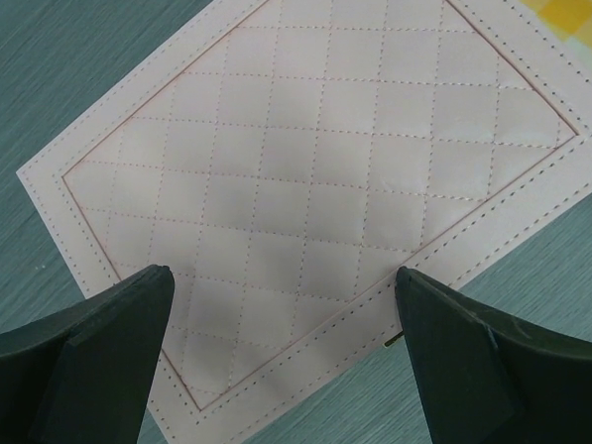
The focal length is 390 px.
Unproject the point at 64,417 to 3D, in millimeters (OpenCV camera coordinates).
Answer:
(-47, 40, 77)

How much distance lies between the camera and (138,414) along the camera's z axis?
115 millimetres

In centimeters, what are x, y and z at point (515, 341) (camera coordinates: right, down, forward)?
(4.3, 2.4, 7.6)

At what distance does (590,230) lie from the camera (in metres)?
0.232

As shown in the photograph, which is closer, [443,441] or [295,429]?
[443,441]

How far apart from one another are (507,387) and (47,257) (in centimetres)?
32.4

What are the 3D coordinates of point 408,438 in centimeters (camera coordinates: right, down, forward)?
(6.9, 13.4, 23.7)

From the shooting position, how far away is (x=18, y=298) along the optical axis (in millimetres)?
299

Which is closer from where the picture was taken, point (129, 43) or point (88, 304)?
point (88, 304)

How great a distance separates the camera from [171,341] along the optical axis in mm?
214

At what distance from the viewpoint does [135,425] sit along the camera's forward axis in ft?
0.369

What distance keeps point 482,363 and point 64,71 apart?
14.08 inches

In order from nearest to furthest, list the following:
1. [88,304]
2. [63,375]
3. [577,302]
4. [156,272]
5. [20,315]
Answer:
[63,375]
[88,304]
[156,272]
[577,302]
[20,315]

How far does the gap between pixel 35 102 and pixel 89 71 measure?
5.4 centimetres

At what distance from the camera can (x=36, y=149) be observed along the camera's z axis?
0.311 metres

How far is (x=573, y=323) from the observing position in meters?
0.228

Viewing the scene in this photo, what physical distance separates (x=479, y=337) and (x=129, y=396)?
0.309ft

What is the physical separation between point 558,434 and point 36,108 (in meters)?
0.381

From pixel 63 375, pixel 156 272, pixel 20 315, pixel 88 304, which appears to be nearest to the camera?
pixel 63 375

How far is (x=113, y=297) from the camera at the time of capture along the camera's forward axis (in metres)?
0.105

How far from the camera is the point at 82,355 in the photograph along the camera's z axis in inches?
3.31

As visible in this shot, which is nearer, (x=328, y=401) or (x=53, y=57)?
(x=328, y=401)

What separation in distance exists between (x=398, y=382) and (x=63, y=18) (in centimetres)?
37.8
